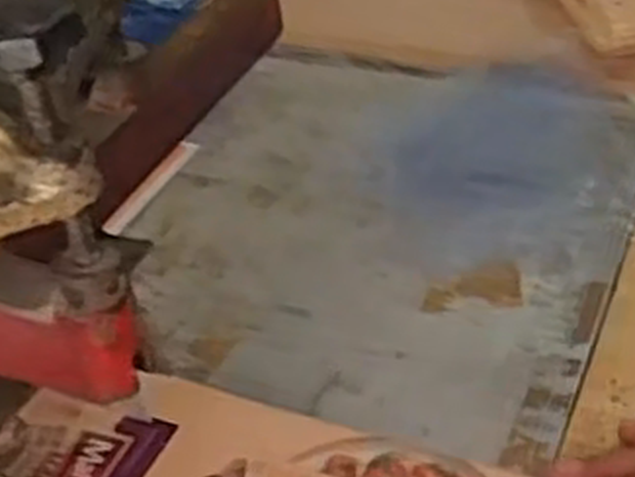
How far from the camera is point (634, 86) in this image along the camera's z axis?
69.0 centimetres

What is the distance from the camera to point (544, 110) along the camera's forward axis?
2.201ft

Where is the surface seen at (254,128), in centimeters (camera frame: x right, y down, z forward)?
(-3.9, -6.9, 70.0)

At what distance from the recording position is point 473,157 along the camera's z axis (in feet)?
2.078

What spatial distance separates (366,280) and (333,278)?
0.017 m

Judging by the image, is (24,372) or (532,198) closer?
(24,372)

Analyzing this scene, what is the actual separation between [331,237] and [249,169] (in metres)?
0.091

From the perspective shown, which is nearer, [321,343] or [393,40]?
[321,343]

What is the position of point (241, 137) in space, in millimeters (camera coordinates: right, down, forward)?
(-47, -62, 692)

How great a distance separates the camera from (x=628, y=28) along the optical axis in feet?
2.256

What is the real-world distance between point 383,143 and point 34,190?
357 millimetres

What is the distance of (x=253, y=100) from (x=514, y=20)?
194 mm

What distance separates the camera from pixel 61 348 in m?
0.372

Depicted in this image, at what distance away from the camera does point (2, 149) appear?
1.118 feet

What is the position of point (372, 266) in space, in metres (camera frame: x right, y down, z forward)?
(0.028, 0.015, 0.574)

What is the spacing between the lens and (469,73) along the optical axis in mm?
711

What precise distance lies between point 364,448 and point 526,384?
0.083 m

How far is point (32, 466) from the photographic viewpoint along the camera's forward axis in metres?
0.472

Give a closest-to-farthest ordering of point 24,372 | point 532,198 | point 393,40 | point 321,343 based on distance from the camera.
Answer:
point 24,372 < point 321,343 < point 532,198 < point 393,40

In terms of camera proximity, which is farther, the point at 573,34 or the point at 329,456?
the point at 573,34

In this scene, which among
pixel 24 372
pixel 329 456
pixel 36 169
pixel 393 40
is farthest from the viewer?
pixel 393 40

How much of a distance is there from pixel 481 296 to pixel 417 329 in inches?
1.51

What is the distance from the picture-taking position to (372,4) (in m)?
0.805
